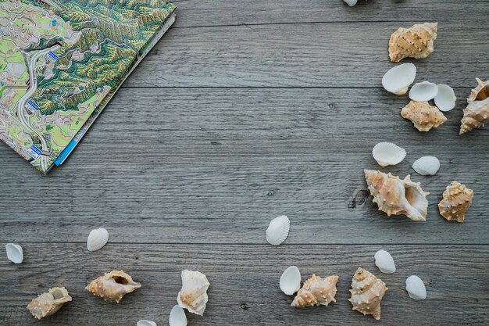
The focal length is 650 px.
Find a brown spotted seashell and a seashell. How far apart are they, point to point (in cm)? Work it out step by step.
Brown spotted seashell: pixel (367, 293), depth ≈ 57.5 cm
Seashell: pixel (397, 195), depth ≈ 57.5 cm
Difference in the image plane ≈ 9.1 cm
Depth difference = 57.5 - 57.5 = 0.0 cm
Straight-line distance = √(difference in the image plane² + depth difference²) = √(9.1² + 0.0²) = 9.1 cm
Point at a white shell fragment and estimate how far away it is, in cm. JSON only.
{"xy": [399, 78], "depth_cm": 60.6}
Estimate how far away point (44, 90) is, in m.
0.621
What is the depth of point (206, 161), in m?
0.612
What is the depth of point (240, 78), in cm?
61.8
